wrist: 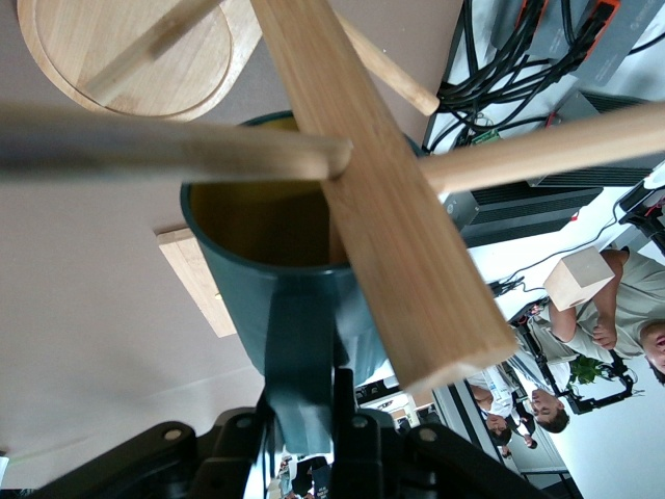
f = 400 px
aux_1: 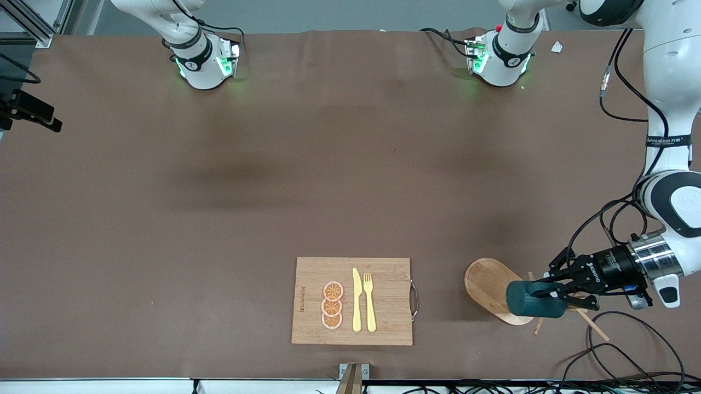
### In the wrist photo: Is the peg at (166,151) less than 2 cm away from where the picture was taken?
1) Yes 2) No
2

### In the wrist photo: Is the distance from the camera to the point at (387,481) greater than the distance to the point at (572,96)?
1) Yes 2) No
2

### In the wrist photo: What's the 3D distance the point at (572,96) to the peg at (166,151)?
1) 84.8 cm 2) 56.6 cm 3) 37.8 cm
2

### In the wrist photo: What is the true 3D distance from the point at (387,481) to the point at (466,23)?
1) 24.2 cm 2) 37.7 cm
2

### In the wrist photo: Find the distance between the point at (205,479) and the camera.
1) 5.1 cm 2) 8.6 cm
2

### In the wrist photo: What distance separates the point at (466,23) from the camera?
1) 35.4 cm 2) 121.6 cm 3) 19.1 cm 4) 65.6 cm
1

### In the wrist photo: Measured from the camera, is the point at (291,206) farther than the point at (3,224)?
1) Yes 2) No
2

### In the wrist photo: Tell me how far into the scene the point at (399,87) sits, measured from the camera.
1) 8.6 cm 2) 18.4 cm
2

